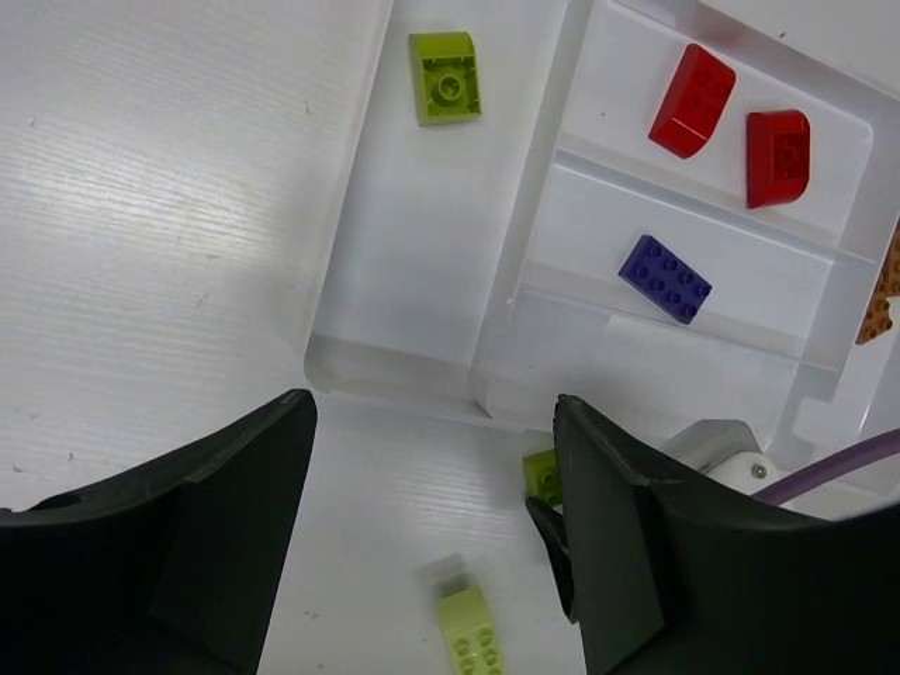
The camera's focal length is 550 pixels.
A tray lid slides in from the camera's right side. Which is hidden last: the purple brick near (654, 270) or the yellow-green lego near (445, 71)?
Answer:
The yellow-green lego
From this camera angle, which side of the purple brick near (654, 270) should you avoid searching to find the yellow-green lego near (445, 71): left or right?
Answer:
Right
